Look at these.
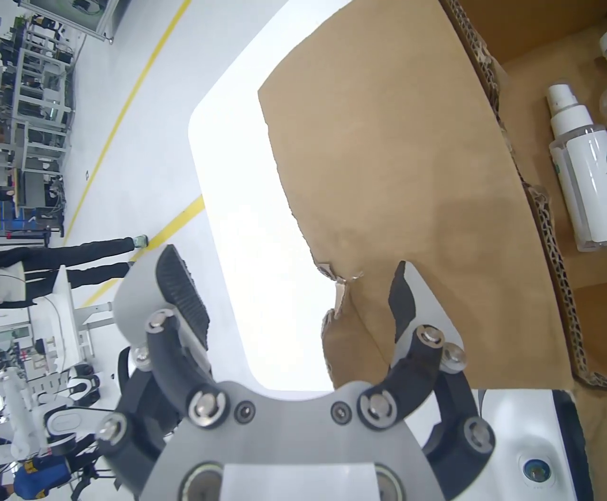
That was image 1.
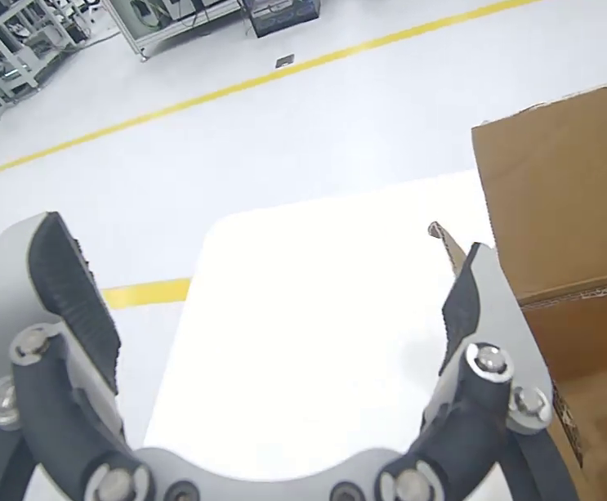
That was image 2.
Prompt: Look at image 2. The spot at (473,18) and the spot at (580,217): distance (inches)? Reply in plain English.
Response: The spot at (473,18) and the spot at (580,217) are 83.7 in apart.

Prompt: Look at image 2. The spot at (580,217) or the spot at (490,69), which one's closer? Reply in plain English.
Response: The nearer to the camera, of the spot at (490,69) and the spot at (580,217), is the spot at (580,217).

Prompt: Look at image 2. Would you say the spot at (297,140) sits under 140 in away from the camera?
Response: Yes.

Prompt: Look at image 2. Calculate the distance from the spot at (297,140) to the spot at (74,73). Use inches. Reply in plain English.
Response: The 3D distance between the spot at (297,140) and the spot at (74,73) comes to 131.9 in.

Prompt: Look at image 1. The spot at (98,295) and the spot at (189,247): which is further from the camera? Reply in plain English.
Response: As for the spot at (98,295) and the spot at (189,247), the farther away is the spot at (98,295).

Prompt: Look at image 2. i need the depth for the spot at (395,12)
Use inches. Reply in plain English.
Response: Seen from the camera, the spot at (395,12) lies at a depth of 87.0 in.

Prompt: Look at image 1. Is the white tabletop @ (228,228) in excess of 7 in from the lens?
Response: Yes.

